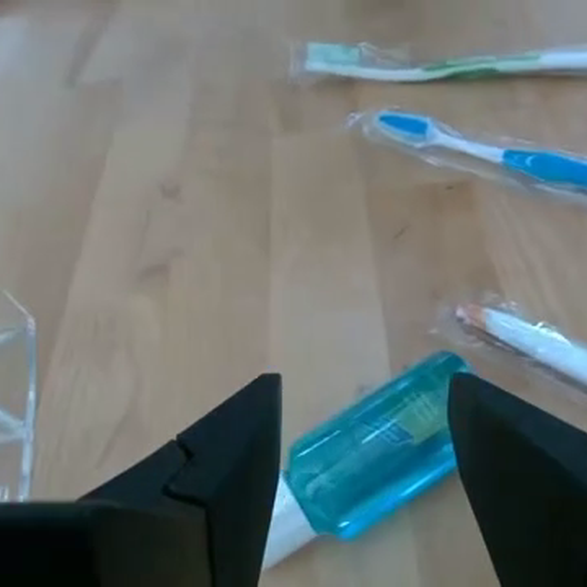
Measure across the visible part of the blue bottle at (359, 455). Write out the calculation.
Physical size ≈ 3.2 cm
Edges: (335, 417), (394, 509)
Size in the image = √((394 - 335)² + (509 - 417)²) = 109 px
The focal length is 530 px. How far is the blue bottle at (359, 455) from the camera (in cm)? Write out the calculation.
Depth = focal length · physical size / size in the image = 530 · 3.2 / 109 = 15.6 cm
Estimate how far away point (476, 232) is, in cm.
22.5
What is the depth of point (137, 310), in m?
0.23
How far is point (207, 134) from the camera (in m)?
0.29
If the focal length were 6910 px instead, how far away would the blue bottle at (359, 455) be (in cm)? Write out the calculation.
Depth = focal length · physical size / size in the image = 6910 · 3.2 / 109 = 202.9 cm
